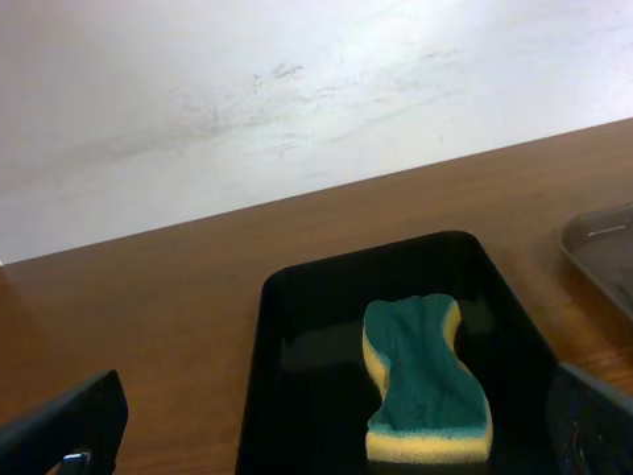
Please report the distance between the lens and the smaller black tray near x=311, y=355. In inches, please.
About 13.6 in

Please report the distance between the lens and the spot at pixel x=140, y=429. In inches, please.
About 12.9 in

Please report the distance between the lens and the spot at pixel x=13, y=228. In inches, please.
About 26.2 in

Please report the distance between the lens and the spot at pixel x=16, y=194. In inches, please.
About 25.1 in

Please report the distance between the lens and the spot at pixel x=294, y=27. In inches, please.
About 20.7 in

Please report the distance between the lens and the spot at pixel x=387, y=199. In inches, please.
About 21.7 in

